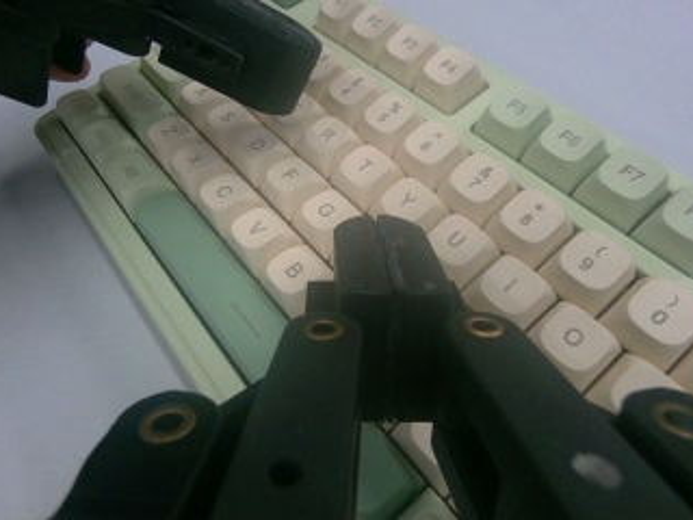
Where in the image can you see the space bar?
(211,269)
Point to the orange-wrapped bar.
No orange-wrapped bar in this image
